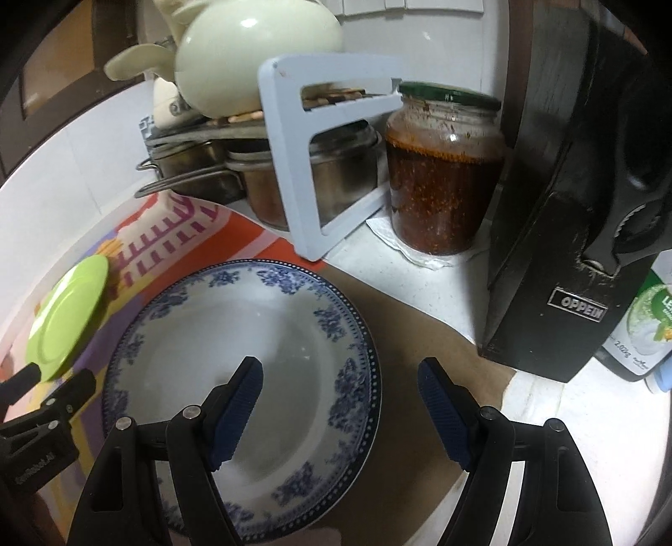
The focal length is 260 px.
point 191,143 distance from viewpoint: 0.246 meters
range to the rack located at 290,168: 0.148 meters
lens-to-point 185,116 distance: 0.224 meters
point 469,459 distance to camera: 0.058 meters
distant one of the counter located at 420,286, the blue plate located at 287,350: the counter
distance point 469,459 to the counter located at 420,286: 0.157 meters
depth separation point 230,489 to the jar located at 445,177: 0.053 meters
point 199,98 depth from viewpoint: 0.147 meters
